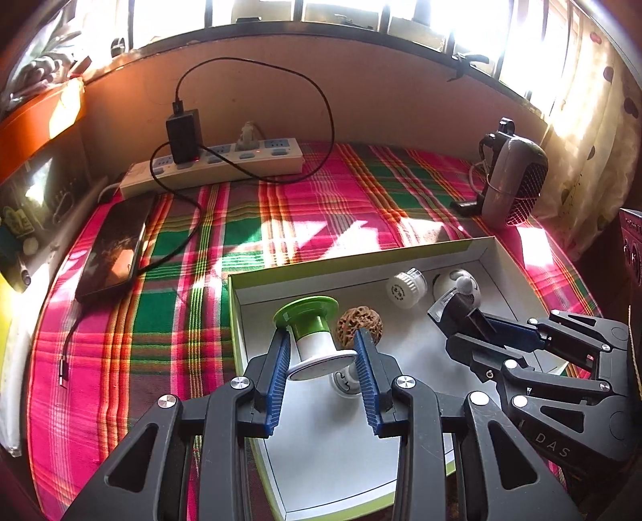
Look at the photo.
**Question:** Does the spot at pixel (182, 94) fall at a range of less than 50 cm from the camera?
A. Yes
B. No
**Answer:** A

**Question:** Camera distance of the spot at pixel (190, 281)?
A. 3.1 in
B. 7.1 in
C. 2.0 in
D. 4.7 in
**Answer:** B

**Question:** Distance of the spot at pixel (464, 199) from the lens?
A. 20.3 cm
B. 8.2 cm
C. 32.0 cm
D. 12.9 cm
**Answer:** C

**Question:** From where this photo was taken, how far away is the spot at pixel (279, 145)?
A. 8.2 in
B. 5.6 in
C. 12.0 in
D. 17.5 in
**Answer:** C

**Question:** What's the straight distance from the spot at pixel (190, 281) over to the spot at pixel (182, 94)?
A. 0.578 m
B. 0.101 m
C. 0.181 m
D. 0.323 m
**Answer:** D

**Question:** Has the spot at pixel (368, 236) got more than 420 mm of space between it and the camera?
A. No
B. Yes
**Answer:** A

